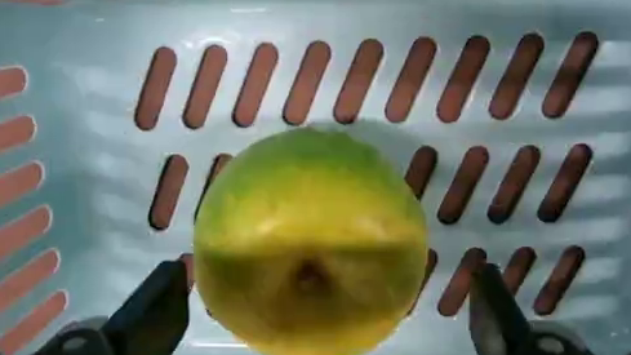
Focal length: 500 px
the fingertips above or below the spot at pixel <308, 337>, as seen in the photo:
above
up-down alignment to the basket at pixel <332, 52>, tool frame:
up by 7 cm
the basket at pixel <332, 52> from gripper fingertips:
9 cm
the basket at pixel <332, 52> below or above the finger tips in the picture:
above
